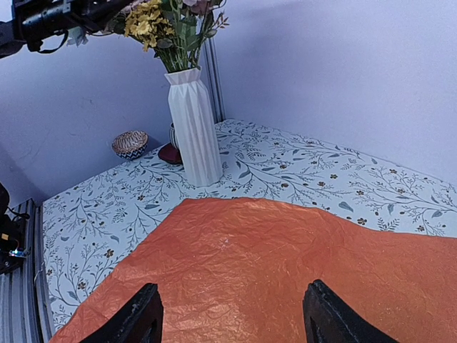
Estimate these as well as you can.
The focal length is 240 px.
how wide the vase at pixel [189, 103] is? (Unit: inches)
Looks like 3.0 in.
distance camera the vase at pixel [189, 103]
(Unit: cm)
It's 43.2 cm away.
